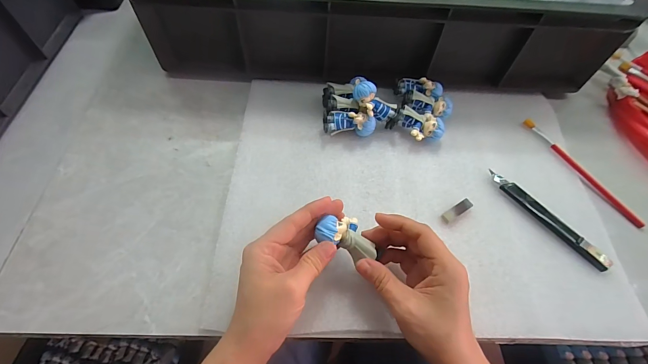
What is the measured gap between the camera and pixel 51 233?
1.015 ft

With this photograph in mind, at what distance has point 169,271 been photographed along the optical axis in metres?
0.30

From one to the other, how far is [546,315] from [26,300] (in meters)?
0.47

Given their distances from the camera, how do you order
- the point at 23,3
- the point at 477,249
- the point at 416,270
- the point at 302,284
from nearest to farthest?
the point at 302,284 < the point at 416,270 < the point at 477,249 < the point at 23,3

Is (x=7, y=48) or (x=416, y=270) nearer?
(x=416, y=270)

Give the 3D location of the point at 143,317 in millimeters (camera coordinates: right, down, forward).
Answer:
(-158, 118, 274)

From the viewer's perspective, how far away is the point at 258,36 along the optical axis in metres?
0.39

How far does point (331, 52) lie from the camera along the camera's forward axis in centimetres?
41.5

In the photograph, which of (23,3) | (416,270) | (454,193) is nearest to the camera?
(416,270)

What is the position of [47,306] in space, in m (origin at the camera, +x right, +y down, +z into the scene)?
(-0.243, 0.109, 0.275)

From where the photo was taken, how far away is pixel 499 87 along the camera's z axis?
0.43 m

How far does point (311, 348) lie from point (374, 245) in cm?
23.6

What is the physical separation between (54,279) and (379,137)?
0.36 m

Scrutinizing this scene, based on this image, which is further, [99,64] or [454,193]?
[99,64]

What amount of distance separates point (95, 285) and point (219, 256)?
112mm

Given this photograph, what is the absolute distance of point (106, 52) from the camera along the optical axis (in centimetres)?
45.6

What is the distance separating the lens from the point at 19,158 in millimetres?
353

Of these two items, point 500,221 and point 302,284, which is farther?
point 500,221

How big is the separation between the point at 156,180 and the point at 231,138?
0.10m

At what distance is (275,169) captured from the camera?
356 mm

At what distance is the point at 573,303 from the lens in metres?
0.30

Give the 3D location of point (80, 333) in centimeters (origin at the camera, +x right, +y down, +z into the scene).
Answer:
(-20.6, 12.8, 26.5)

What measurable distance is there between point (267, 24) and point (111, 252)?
0.987 feet
